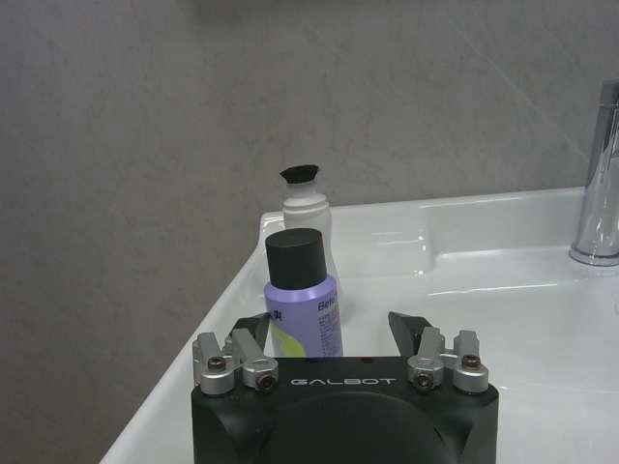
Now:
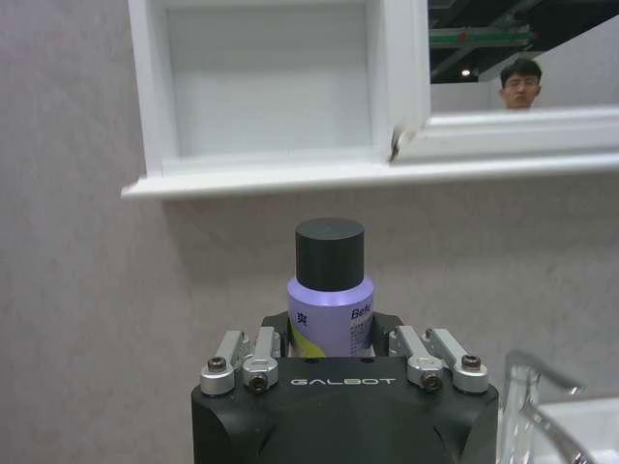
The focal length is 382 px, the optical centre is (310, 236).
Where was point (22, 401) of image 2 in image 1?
[49, 157]
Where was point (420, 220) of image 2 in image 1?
out of view
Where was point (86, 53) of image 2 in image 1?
out of view
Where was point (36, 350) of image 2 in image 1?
[51, 100]
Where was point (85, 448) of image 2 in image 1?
[112, 209]
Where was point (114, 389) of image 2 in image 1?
[131, 144]
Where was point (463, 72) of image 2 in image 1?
out of view
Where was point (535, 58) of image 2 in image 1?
out of view
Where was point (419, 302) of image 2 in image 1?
[481, 23]
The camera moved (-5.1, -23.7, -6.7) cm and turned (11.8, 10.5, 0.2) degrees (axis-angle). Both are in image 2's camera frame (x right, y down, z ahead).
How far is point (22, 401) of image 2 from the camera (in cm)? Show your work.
In image 1: (49, 157)
Lens distortion: small
Without the rotation = (49, 157) rotated by (-11.8, -10.5, -0.2) degrees = (-62, 232)
Parallax in y = 232 - 401 = -169 px
Pixels from centre = 232 - 236 = -4 px
Depth = (focal length · move down - pixels from centre · move ahead) / parallax = (382 · (-23.7) - (-4) · (-6.7)) / (-169) = (-9053.4 - 26.8) / (-169) = -9080.2 / (-169) = 53.7 cm
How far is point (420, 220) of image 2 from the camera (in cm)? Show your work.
In image 1: out of view, so can't triangulate
Depth by eye ≈ 53.6 cm
